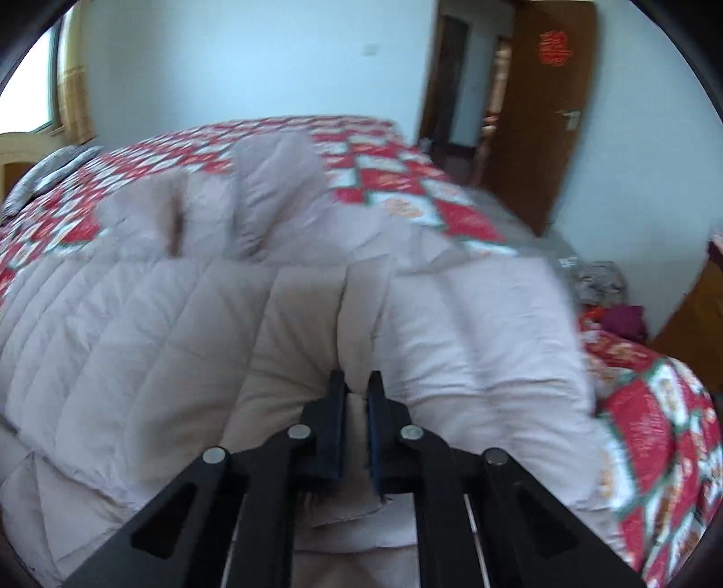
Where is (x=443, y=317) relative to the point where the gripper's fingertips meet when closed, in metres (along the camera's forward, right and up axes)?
(0.013, 0.046, 0.032)

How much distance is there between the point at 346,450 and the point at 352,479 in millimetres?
11

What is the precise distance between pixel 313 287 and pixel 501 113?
2718 mm

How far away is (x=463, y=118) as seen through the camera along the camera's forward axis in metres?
2.949

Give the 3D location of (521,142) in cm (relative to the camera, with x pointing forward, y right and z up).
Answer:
(162.2, 134.4, 133.0)

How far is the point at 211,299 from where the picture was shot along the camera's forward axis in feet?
0.468

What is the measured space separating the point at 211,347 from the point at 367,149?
0.538m

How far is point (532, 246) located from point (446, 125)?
2536 millimetres

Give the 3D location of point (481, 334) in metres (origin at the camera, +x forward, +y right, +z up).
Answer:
(0.138, 0.069, -0.013)

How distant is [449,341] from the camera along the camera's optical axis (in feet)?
0.434

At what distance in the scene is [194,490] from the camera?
51mm

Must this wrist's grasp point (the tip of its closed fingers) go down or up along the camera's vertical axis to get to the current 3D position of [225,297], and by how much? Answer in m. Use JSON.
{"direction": "up", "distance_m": 0.043}

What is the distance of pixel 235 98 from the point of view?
139.9cm

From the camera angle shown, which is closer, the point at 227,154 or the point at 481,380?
the point at 481,380

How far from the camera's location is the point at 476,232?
1.007 ft

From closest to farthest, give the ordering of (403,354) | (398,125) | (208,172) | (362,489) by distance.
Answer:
1. (362,489)
2. (403,354)
3. (208,172)
4. (398,125)

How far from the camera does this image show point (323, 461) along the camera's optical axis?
0.068m

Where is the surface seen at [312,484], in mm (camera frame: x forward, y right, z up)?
(64, -11, -47)

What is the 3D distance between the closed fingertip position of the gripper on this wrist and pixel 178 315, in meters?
0.105

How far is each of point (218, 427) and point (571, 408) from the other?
0.174 metres

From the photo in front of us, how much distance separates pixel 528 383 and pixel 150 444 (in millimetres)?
181

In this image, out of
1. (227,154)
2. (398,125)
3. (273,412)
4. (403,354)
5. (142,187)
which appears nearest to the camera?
(273,412)

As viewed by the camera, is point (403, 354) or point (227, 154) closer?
point (403, 354)

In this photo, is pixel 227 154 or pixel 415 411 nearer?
pixel 415 411

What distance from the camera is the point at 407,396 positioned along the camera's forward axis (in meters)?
0.115

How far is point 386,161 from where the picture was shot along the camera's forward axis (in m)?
0.466

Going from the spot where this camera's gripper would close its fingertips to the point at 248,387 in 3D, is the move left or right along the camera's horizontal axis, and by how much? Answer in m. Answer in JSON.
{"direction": "left", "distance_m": 0.047}
